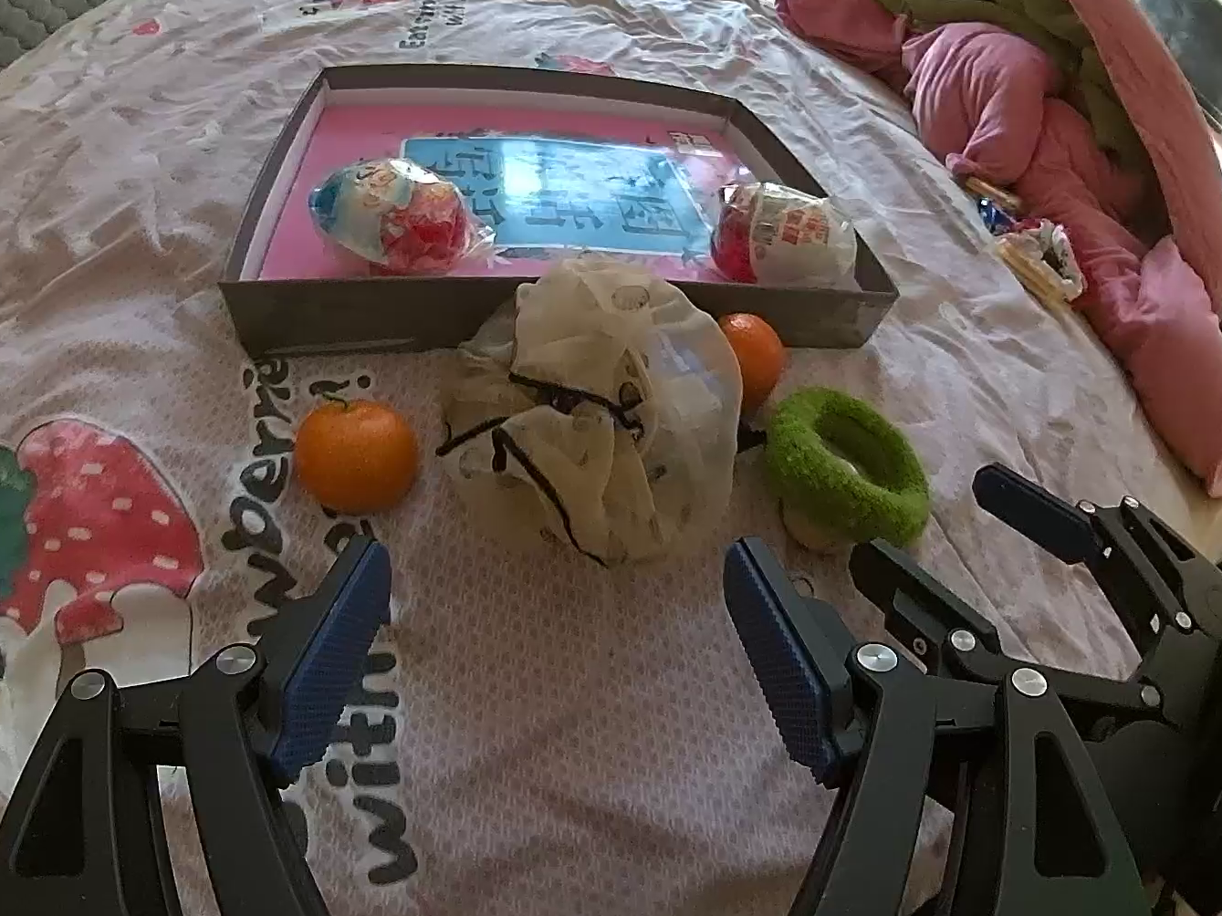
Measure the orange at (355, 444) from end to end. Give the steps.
Real size ≈ 3.4 cm
Opposite edges: (355, 400), (355, 514)
Size in pixels = 514 - 400 = 114 px
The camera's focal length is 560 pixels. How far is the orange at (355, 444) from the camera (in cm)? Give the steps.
Distance from the camera = focal length * real size / size in pixels = 560 * 3.4 / 114 = 16.7 cm
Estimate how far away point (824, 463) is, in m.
0.166
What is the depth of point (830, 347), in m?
0.256
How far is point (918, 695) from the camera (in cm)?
6.2
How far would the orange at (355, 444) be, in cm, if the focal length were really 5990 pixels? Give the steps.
Distance from the camera = focal length * real size / size in pixels = 5990 * 3.4 / 114 = 178.6 cm
